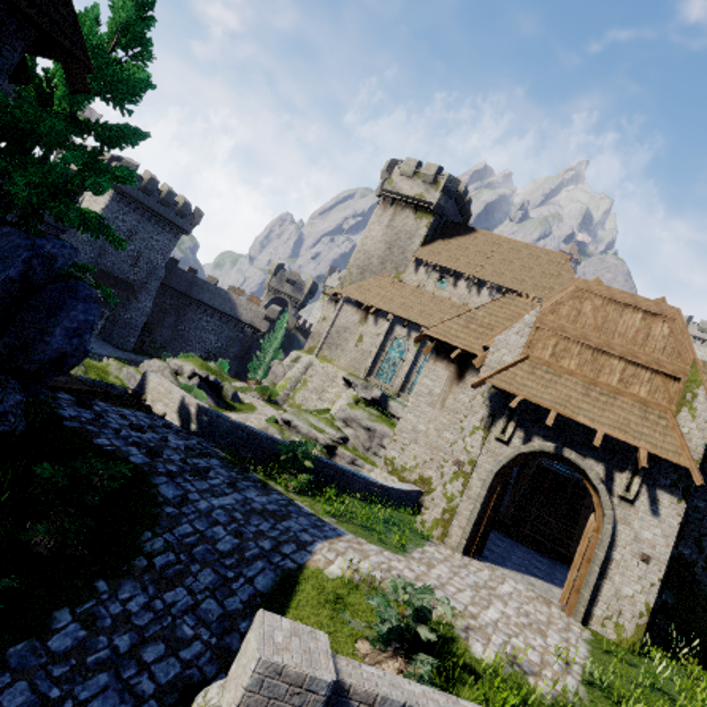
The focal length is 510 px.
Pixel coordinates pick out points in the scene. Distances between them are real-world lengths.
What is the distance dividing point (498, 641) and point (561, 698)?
51.5 inches

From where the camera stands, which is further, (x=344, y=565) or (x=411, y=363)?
(x=411, y=363)

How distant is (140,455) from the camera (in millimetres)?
11529

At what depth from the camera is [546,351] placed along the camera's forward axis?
50.8 ft

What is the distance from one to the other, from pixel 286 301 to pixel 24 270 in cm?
6449

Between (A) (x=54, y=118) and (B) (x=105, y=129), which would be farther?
(B) (x=105, y=129)

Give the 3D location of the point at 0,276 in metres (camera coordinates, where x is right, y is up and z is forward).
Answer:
(-6.05, 1.39, 9.25)

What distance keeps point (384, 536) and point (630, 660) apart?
6468 mm

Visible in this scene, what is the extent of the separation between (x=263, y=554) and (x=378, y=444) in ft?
48.1

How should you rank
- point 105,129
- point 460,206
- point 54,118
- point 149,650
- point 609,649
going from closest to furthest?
1. point 149,650
2. point 54,118
3. point 105,129
4. point 609,649
5. point 460,206

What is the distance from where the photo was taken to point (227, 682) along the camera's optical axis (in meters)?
7.03

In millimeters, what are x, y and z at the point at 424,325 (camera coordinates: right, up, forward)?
(5559, 2282, 38890)

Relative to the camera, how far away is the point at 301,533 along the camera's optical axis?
11.1 m

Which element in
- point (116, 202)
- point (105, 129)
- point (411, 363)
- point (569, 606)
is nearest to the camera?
point (105, 129)

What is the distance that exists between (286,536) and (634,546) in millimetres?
9292

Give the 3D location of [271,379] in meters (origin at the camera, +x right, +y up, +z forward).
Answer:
(-6.74, -1.97, 44.45)

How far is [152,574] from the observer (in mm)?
9003

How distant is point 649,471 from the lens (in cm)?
1373

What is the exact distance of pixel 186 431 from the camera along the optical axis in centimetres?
1448

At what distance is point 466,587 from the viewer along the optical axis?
1238 cm

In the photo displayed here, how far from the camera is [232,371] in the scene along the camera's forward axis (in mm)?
63434

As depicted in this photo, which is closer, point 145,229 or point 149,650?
point 149,650

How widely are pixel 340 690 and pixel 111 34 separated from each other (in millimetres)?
13773
